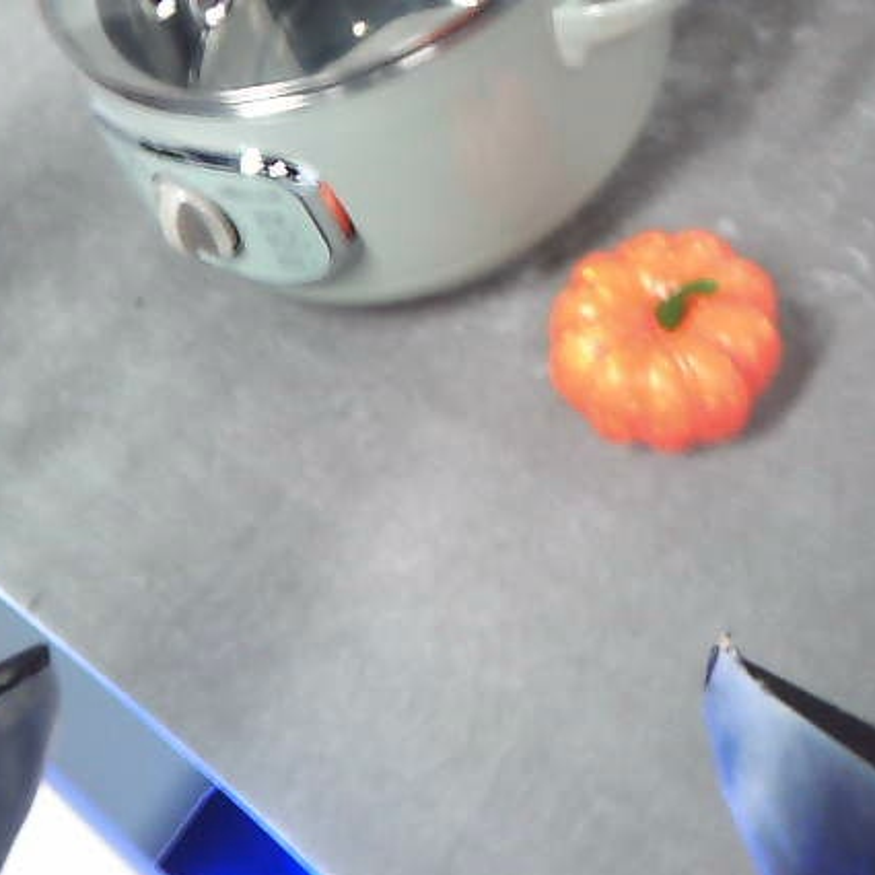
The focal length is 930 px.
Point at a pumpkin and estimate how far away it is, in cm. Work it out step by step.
Location: (668, 340)
Edge pixels: (551, 347), (781, 335)
Size in the image = √((781 - 551)² + (347 - 335)²) = 230 px
True size ≈ 8.0 cm
Distance from the camera = focal length × true size / size in the image = 930 × 8.0 / 230 = 32.3 cm
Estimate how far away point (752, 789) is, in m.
0.117
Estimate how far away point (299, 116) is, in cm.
30.5
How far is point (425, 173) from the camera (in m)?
0.330
